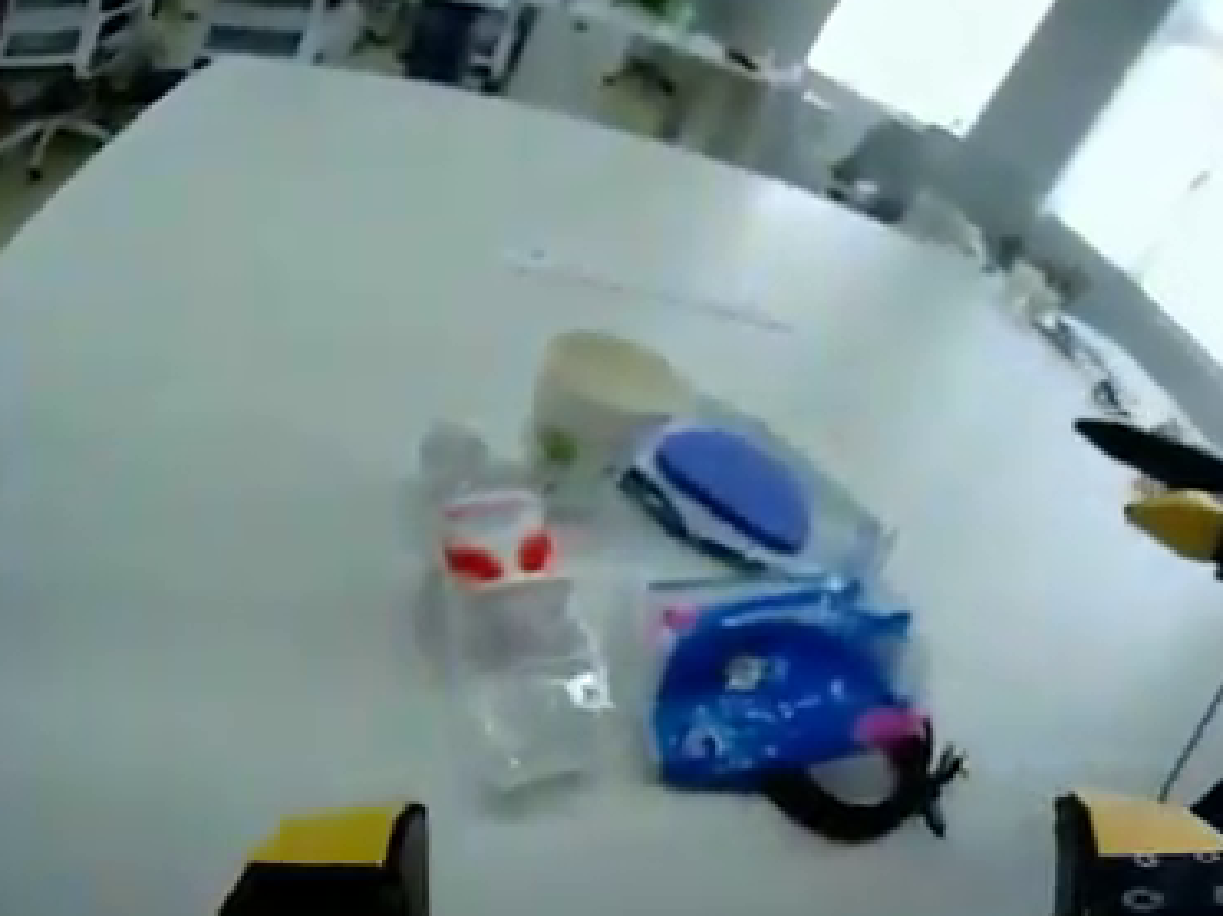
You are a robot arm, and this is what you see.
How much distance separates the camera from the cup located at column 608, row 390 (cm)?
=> 34.7
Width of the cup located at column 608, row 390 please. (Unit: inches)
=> 3.3
